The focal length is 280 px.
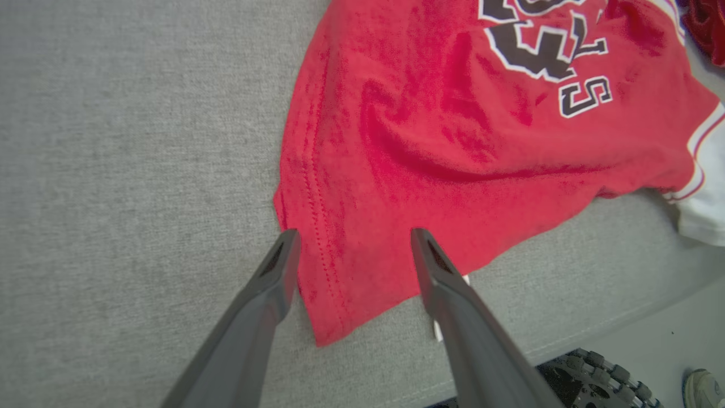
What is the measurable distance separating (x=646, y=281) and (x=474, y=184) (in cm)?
17.6

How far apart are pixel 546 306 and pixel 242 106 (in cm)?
21.3

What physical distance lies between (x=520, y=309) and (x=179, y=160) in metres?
0.202

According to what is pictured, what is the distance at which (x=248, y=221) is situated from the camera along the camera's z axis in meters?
0.123

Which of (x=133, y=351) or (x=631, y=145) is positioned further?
(x=631, y=145)

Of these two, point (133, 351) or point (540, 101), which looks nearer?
point (133, 351)

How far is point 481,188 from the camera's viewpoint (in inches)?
6.18

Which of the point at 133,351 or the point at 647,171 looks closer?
the point at 133,351

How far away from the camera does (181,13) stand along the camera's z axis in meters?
0.137

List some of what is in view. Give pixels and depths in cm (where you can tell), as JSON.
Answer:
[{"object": "toothed wheel", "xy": [600, 374], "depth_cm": 39.5}, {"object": "small white label", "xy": [435, 328]}, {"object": "pale shoe", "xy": [700, 385]}]

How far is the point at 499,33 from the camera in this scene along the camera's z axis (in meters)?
0.151

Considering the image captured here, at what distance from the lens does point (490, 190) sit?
0.158 metres

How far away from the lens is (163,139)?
12.0cm

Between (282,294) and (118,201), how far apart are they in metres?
0.087

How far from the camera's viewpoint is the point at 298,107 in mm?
133

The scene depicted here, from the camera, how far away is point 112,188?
11.1 cm

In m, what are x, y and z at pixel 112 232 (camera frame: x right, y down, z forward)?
(-0.100, 0.012, 0.109)

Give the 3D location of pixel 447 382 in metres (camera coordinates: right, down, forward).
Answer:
(0.046, 0.099, 0.152)
